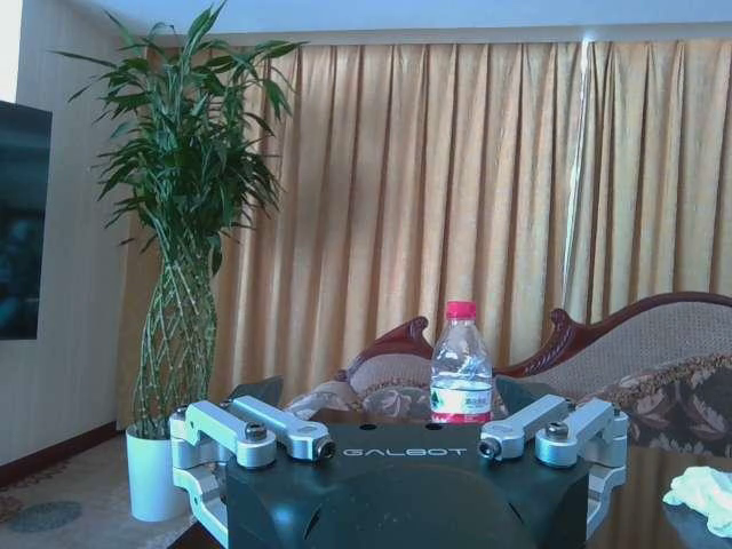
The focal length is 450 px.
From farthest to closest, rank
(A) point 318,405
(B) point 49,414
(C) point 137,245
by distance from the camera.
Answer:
(C) point 137,245 > (B) point 49,414 > (A) point 318,405

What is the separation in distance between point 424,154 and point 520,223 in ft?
2.09

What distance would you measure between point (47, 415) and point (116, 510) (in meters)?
0.71

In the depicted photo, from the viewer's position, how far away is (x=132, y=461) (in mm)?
1813

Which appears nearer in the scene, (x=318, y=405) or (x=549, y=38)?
(x=318, y=405)

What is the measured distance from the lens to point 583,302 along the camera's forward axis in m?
2.29

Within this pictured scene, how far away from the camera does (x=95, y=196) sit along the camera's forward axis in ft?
7.92

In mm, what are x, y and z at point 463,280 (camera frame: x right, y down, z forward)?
(505, 2, 2380)

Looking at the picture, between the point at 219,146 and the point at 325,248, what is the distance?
953 millimetres

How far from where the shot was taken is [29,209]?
1.80 m

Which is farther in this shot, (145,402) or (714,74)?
(714,74)

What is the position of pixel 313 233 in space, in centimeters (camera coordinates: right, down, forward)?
(-30.5, -26.2, 253.9)

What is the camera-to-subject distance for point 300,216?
2.55 m

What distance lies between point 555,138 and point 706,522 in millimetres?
2195

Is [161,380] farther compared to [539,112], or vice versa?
[539,112]

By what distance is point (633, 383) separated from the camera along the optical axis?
1549 millimetres

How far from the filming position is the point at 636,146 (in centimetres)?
229.1

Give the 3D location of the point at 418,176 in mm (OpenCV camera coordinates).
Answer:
(272, -566, 2457)

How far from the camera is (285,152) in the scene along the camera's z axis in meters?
2.57

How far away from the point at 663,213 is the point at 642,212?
0.10 metres

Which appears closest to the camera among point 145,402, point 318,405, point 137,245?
point 318,405

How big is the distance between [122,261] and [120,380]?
0.71 meters

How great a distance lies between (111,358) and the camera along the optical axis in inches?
103.33
